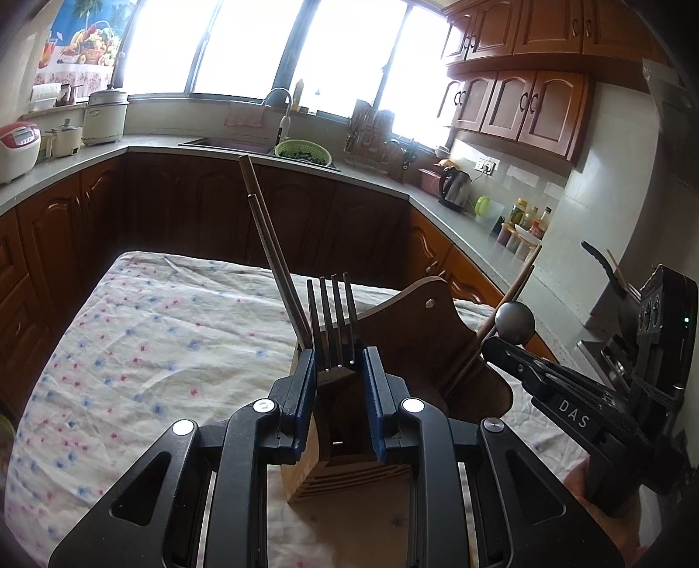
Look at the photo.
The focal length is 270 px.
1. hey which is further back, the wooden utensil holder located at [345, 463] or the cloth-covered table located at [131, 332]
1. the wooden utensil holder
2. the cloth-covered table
2
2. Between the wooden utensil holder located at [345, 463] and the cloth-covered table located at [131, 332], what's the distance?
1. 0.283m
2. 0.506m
1
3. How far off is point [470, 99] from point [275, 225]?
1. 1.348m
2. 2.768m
1
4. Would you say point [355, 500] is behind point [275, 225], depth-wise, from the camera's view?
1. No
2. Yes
1
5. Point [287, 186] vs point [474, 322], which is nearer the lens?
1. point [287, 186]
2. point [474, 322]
2
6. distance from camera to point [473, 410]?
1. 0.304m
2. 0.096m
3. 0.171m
3
